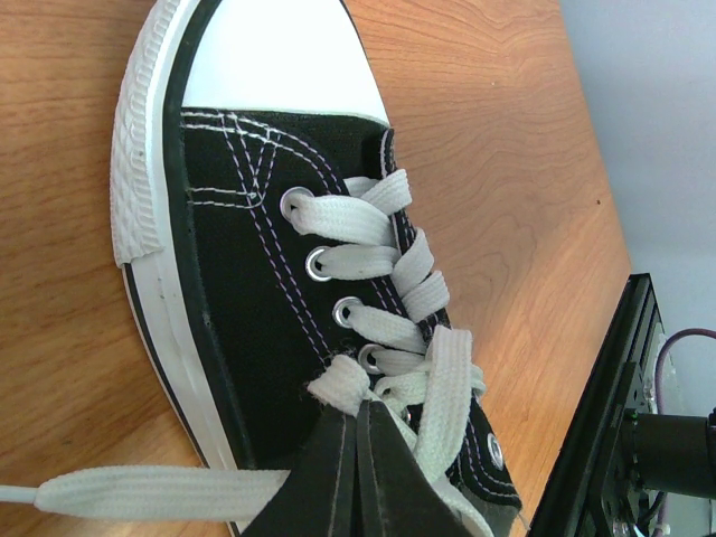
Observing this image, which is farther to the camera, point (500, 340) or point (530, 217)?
point (530, 217)

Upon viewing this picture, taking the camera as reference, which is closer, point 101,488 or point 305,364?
point 101,488

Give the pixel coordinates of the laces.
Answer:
[168, 492]

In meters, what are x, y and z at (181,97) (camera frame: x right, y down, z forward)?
(-0.040, -0.040, 0.102)

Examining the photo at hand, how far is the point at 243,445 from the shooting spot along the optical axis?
4.08 inches

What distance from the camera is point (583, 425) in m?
0.35

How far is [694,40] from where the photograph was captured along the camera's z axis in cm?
49.2

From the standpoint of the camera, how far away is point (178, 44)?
103 millimetres

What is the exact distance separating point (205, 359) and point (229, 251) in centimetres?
2.6

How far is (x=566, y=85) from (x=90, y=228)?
1.655 feet

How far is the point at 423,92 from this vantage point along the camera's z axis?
0.24 metres

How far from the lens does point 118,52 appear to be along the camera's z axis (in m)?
0.12

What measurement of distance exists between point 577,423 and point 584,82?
441 mm

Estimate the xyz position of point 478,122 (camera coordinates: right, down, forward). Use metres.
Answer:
(0.083, -0.099, 0.290)

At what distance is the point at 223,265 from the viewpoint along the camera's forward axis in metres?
0.10

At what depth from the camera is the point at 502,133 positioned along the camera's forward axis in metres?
0.32

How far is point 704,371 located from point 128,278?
2.487ft

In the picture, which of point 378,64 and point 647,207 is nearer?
point 378,64
